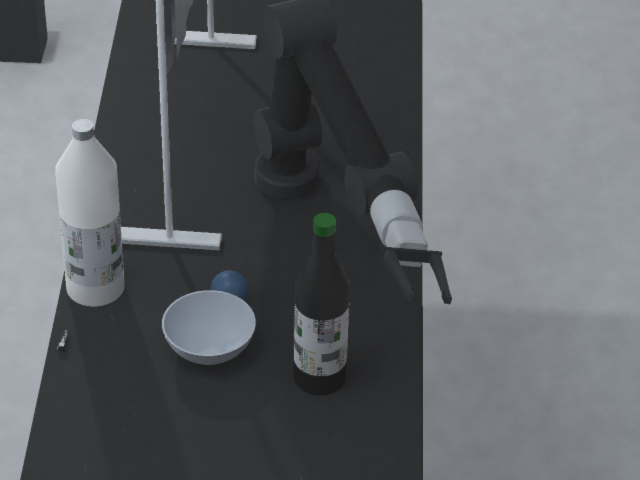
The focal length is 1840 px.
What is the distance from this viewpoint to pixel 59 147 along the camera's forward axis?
4297 millimetres

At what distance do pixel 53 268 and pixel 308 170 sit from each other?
117.8 centimetres

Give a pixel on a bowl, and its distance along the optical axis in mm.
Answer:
(208,326), 2735 mm

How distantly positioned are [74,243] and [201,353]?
0.245 metres

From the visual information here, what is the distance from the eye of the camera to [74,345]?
2708 mm

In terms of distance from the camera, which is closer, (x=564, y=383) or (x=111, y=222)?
(x=111, y=222)

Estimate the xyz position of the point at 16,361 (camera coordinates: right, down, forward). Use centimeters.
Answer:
(-62.2, 24.9, 377.7)

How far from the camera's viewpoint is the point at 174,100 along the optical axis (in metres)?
3.151

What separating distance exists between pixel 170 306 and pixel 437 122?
5.938ft

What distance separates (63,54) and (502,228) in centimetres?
121.6

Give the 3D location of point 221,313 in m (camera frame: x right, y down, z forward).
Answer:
(-0.146, 0.109, 2.735)

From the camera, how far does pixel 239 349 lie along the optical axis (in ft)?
8.683

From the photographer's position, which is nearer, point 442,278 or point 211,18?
point 442,278

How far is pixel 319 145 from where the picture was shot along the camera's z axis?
9.638 feet

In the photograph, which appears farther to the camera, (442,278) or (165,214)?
(165,214)

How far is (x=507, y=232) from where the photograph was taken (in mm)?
4109

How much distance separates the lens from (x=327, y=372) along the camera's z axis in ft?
8.577

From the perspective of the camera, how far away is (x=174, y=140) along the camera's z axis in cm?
307.0
